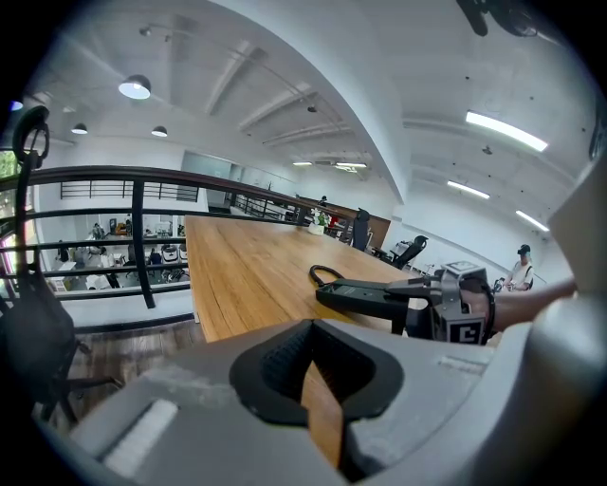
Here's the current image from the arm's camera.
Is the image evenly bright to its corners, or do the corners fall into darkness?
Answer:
The corners fall into darkness.
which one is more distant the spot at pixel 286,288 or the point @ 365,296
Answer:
the spot at pixel 286,288
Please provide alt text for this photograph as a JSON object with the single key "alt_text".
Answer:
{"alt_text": "Wide-angle view over a gripper toward a wooden table beside a dark railing, in a large white room with ceiling lights."}
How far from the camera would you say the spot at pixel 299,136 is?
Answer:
4.36 m
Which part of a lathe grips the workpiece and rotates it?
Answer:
The chuck.
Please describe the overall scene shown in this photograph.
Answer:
The photograph shows a wooden table beside a dark railing in a spacious white interior, with a lower area visible beyond the railing. A gripper with dark jaws fills the foreground, and an arm wearing a dark device with a black-and-white marker extends over the table from the right. A person in a dark cap is visible in the background on the right.
